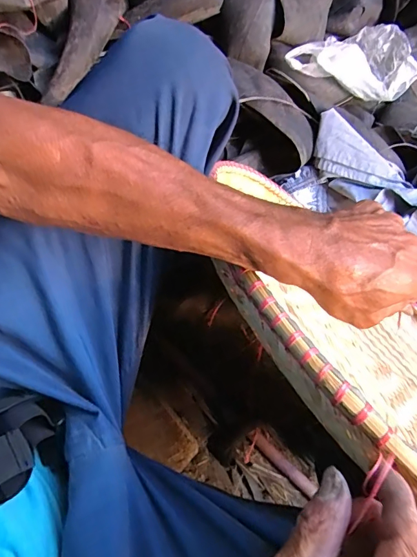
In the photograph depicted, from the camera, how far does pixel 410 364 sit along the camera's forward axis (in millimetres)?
618

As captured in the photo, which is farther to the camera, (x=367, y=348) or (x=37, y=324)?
(x=367, y=348)

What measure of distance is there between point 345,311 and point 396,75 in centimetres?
63.9

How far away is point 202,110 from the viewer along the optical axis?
316mm

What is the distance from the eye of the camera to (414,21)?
2.486ft

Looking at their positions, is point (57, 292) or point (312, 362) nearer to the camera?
point (312, 362)

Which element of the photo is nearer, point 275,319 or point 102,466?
point 275,319

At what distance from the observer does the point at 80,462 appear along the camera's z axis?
1.094 feet

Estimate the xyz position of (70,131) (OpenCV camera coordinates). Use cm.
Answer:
(-8.6, -9.4, 26.1)

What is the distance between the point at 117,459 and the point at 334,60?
0.70m

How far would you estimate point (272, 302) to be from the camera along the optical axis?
287 millimetres

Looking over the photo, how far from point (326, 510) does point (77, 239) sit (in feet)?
0.81

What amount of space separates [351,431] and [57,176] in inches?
9.67

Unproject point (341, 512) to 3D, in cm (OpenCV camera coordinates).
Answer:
(7.3, 12.6, 23.5)

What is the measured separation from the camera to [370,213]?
307 mm

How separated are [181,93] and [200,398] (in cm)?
47.2

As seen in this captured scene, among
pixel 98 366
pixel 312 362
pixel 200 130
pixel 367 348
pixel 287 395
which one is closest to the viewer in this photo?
pixel 312 362

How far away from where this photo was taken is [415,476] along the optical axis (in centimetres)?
24.7

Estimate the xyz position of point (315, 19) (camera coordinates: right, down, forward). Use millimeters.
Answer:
(187, -455, 676)

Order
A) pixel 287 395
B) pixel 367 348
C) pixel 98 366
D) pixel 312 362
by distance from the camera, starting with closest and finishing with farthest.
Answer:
1. pixel 312 362
2. pixel 98 366
3. pixel 367 348
4. pixel 287 395

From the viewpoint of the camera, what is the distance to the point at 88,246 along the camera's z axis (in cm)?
33.5

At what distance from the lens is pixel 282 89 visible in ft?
2.33

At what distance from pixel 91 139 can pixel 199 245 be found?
98 mm
